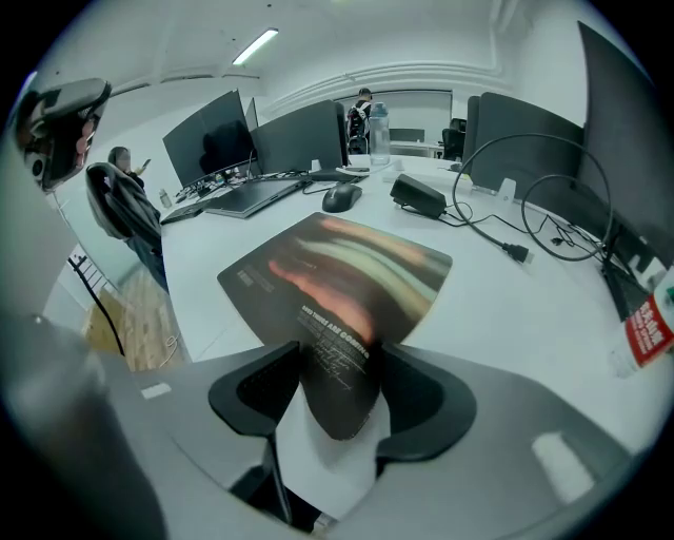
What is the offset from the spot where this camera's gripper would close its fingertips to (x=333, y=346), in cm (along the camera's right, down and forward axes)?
(0.3, 0.7, 0.5)

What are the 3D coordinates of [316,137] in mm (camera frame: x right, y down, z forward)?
(-78, -457, 471)

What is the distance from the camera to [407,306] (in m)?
0.129

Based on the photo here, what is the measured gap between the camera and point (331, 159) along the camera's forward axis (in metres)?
0.508

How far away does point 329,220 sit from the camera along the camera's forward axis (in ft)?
0.845

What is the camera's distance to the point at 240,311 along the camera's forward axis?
14.4 cm

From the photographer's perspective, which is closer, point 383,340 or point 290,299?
point 383,340

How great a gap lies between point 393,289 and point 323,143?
57.0cm

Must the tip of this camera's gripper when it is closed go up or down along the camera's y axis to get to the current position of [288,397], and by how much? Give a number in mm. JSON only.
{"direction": "down", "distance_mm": 36}

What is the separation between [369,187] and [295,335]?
385mm

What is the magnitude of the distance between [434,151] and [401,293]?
9.594 ft

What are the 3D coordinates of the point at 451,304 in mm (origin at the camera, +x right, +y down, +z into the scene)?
(102, 35, 123)

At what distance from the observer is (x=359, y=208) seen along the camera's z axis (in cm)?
28.6

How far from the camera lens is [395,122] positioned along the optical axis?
96.91 inches

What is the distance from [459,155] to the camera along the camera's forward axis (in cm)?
160.0

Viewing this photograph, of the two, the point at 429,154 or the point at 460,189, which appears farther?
the point at 429,154

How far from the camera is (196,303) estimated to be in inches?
6.26

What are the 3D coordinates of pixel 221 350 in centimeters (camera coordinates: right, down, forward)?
(-10.6, 7.7, 11.5)

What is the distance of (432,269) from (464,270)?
0.040 m

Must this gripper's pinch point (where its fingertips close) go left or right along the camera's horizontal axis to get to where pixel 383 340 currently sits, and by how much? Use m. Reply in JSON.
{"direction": "right", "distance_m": 0.042}

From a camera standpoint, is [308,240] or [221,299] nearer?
[221,299]

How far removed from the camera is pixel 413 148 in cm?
204.7

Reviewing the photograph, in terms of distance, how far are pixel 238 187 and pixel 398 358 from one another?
753 mm

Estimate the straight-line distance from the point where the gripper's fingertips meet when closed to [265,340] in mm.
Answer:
57

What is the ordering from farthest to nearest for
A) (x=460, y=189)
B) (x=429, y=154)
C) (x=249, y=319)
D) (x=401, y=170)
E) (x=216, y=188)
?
(x=429, y=154)
(x=216, y=188)
(x=401, y=170)
(x=460, y=189)
(x=249, y=319)

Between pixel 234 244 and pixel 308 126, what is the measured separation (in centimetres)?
50.7

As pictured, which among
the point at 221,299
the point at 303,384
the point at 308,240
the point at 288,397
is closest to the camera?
the point at 288,397
